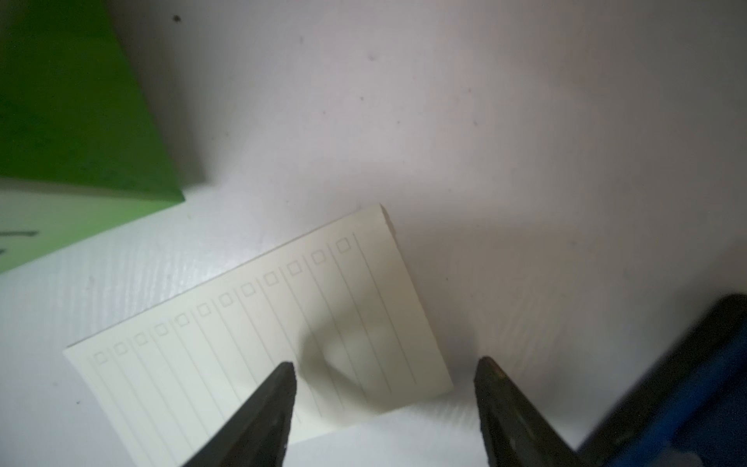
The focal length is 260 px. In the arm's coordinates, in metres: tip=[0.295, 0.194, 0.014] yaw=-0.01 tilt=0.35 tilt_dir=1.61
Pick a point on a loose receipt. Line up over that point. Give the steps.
Loose receipt: pixel (263, 344)
Spot straight below the gripper: (381, 364)
Error right in the picture ≈ -0.046 m
Error up in the picture ≈ 0.007 m
Picture right, in the arm's axes = (cos(yaw), sin(yaw)) = (cos(-0.01), sin(-0.01)) = (1.000, -0.010)
Picture up, in the arm's axes = (-sin(yaw), cos(yaw)) = (0.010, 1.000)
Move = error right · picture right + error up · picture up = -0.046 · (1.000, -0.010) + 0.007 · (0.010, 1.000) = (-0.046, 0.007) m
Target = tip + move = (0.295, 0.194) + (-0.046, 0.007) = (0.249, 0.201) m
Distance to move = √((-0.046)² + 0.007²) = 0.047 m
Lined up already (within 0.02 m)? 0.047 ≥ 0.02, so no
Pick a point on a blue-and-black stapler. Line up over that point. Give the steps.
Blue-and-black stapler: pixel (688, 383)
Spot straight below the gripper: (381, 364)
Error right in the picture ≈ 0.112 m
Error up in the picture ≈ -0.001 m
Picture right, in the arm's axes = (cos(yaw), sin(yaw)) = (cos(-0.01), sin(-0.01)) = (1.000, -0.010)
Picture up, in the arm's axes = (-sin(yaw), cos(yaw)) = (0.010, 1.000)
Move = error right · picture right + error up · picture up = 0.112 · (1.000, -0.010) + (-0.001) · (0.010, 1.000) = (0.112, -0.002) m
Target = tip + move = (0.295, 0.194) + (0.112, -0.002) = (0.407, 0.192) m
Distance to move = √(0.112² + (-0.002)²) = 0.112 m
Lined up already (within 0.02 m)? 0.112 ≥ 0.02, so no
